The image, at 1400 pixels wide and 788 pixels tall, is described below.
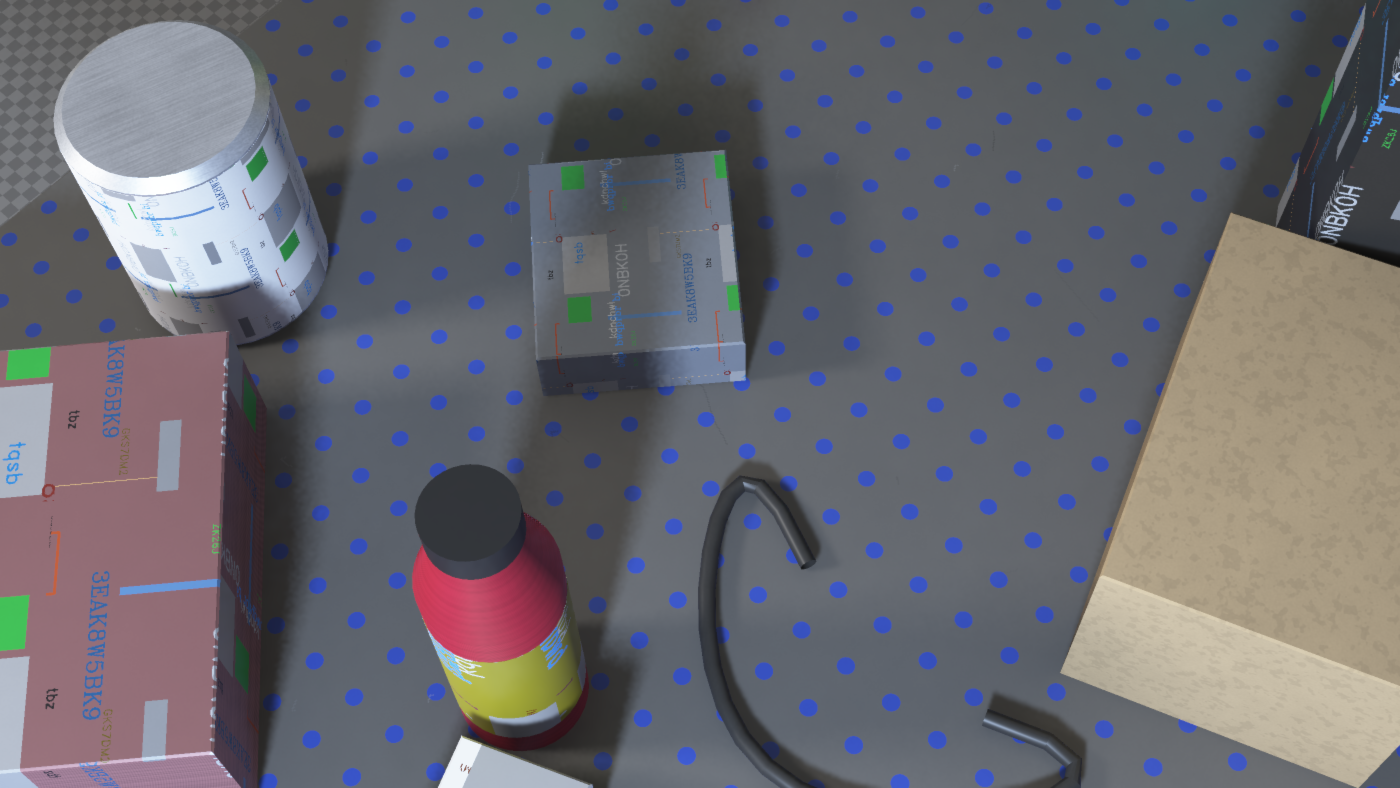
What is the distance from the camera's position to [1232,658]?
1.945 ft

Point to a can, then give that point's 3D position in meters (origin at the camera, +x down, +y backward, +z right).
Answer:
(194, 178), at (-0.072, -0.636, -0.169)

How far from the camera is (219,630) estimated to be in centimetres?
61.3

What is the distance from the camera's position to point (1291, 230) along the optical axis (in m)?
0.700

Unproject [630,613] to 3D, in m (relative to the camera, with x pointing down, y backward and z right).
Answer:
(0.078, -0.674, -0.025)

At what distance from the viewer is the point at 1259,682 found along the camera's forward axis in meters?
0.599

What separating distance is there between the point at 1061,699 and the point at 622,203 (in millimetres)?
244

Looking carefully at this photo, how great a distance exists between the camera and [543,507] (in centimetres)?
69.4

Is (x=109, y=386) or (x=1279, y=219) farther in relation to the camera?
(x=1279, y=219)

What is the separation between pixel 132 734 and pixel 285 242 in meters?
0.191

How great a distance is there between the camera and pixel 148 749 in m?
0.593

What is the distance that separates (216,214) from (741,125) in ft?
0.732

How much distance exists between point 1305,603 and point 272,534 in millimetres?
358

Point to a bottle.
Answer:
(498,610)

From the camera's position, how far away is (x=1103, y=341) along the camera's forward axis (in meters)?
0.721

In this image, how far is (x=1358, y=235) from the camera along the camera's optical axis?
63.6 cm

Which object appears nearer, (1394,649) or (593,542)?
(1394,649)

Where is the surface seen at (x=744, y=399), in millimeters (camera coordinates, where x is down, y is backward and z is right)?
(2, -713, 17)
